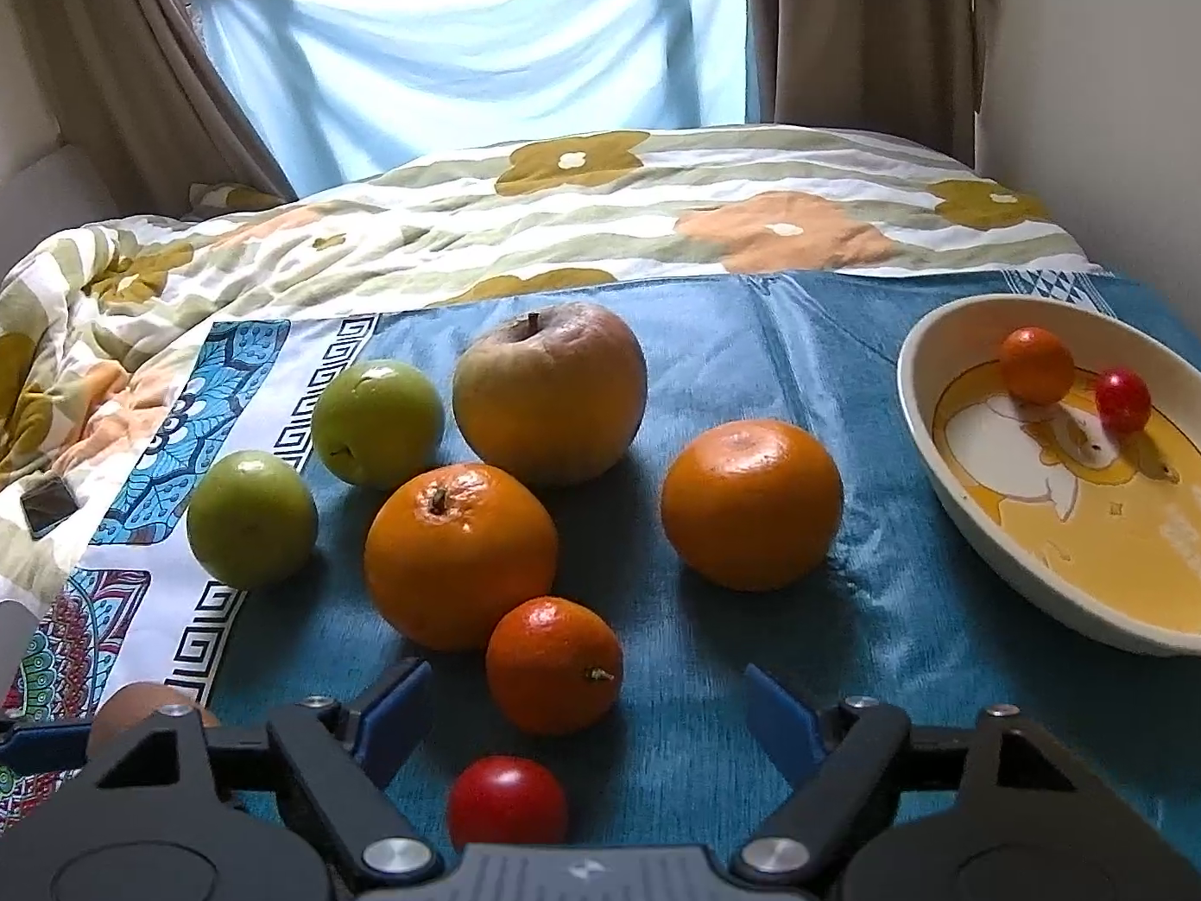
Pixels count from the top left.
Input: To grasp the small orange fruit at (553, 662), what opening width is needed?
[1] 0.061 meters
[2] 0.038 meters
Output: [2] 0.038 meters
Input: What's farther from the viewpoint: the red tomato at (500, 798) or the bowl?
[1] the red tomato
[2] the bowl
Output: [2] the bowl
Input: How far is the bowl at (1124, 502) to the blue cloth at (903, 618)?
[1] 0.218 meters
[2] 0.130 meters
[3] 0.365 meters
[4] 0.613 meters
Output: [2] 0.130 meters
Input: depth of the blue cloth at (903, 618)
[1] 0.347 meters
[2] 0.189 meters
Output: [2] 0.189 meters
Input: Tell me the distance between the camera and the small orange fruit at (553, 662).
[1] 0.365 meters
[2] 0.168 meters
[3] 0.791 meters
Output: [2] 0.168 meters
